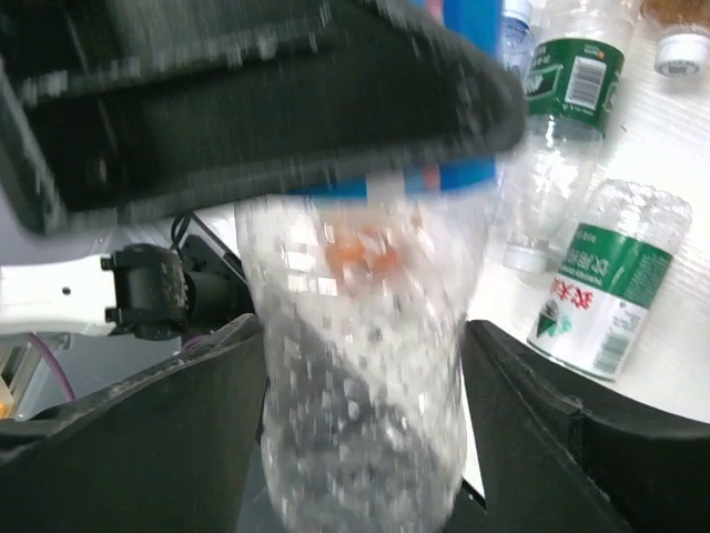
[INFO] the green-label bottle near (598, 283) camera range: 29.9 centimeters
[INFO] camera-to-point (558, 334) distance: 31.1 centimeters
[INFO] point (682, 63) depth: 30.1 centimeters
